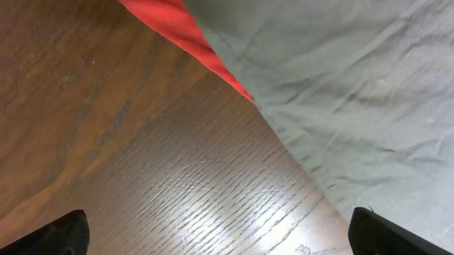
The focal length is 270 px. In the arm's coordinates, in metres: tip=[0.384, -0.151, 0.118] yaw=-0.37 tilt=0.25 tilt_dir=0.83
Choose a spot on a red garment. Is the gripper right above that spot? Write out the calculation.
Red garment: at (152, 3)
Going straight down, the gripper lands at: (203, 146)
Gap right in the image: about -0.035 m
Gap up in the image: about 0.105 m
Image right, in the arm's axes = (cos(yaw), sin(yaw)) = (cos(-0.37), sin(-0.37)) = (0.932, -0.362)
Image up, in the arm's axes = (-sin(yaw), cos(yaw)) = (0.362, 0.932)
Move = gap right * image right + gap up * image up = -0.035 * (0.932, -0.362) + 0.105 * (0.362, 0.932) = (0.005, 0.111) m
Goal = tip + move = (0.384, -0.151) + (0.005, 0.111) = (0.389, -0.040) m
Distance to move = sqrt(0.005^2 + 0.111^2) = 0.111 m
Lined up (within 0.02 m)? 0.111 >= 0.02, so no
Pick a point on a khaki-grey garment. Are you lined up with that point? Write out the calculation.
Khaki-grey garment: at (352, 60)
Going straight down, the gripper lands at: (203, 146)
Gap right in the image: about 0.109 m
Gap up in the image: about 0.070 m
Image right, in the arm's axes = (cos(yaw), sin(yaw)) = (cos(-0.37), sin(-0.37)) = (0.932, -0.362)
Image up, in the arm's axes = (-sin(yaw), cos(yaw)) = (0.362, 0.932)
Move = gap right * image right + gap up * image up = 0.109 * (0.932, -0.362) + 0.070 * (0.362, 0.932) = (0.127, 0.026) m
Goal = tip + move = (0.384, -0.151) + (0.127, 0.026) = (0.511, -0.125) m
Distance to move = sqrt(0.127^2 + 0.026^2) = 0.130 m
Lined up (within 0.02 m)? 0.130 >= 0.02, so no
